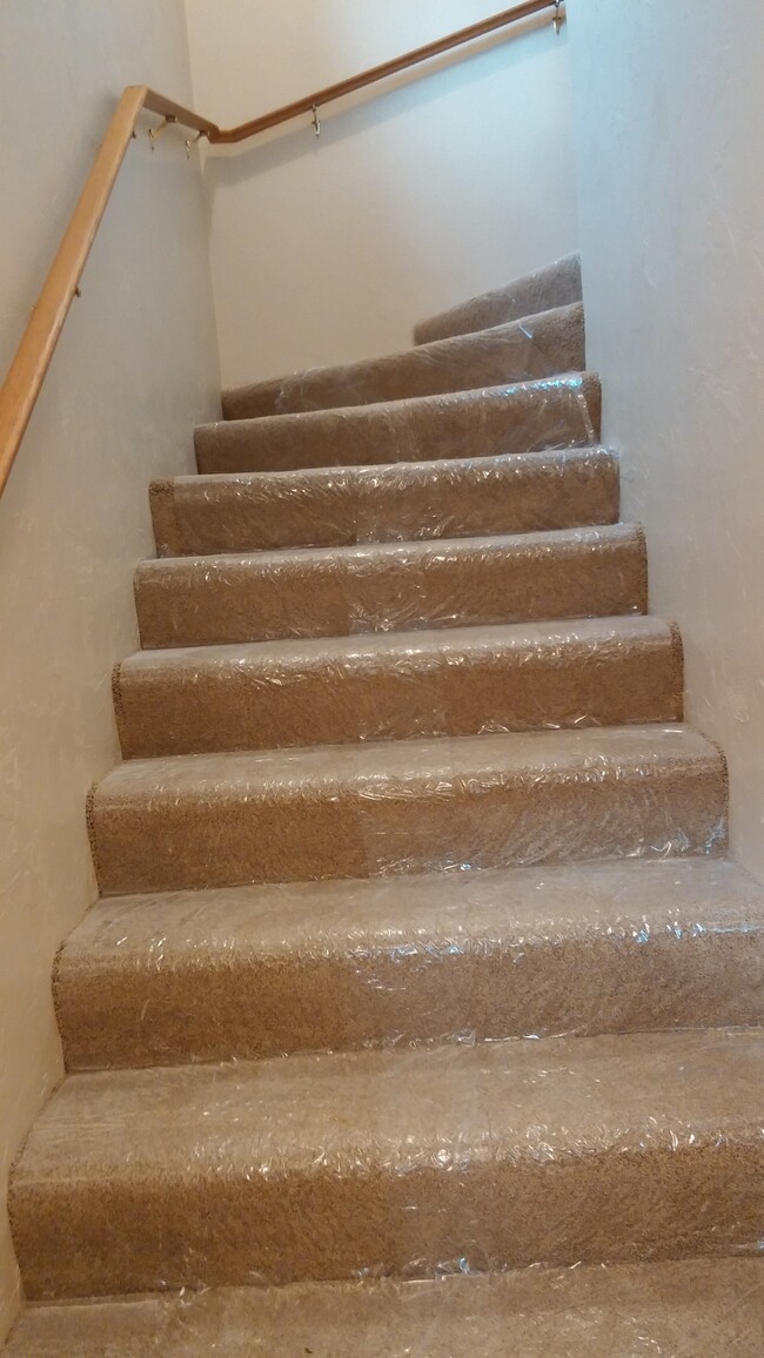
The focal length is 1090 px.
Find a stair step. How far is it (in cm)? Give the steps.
Pixel: (404, 808)
Endpoints: (94, 829), (725, 786)
Apparent span = sqrt((725 - 94)^2 + (829 - 786)^2) = 632 px
Actual span ≈ 92.1 cm
Distance from the camera = focal length * actual span / apparent span = 1090 * 92.1 / 632 = 158.8 cm
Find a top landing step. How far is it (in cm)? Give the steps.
Pixel: (507, 302)
Endpoints: (414, 337), (580, 275)
Apparent span = sqrt((580 - 414)^2 + (337 - 275)^2) = 177 px
Actual span ≈ 40.8 cm
Distance from the camera = focal length * actual span / apparent span = 1090 * 40.8 / 177 = 251.3 cm
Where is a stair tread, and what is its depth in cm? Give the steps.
Pixel: (407, 762)
Endpoints: (102, 784), (711, 746)
Apparent span = sqrt((711 - 102)^2 + (784 - 746)^2) = 610 px
Actual span ≈ 91.3 cm
Distance from the camera = focal length * actual span / apparent span = 1090 * 91.3 / 610 = 163.1 cm
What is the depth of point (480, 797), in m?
1.575
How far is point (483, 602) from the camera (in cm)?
187.4
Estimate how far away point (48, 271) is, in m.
1.497
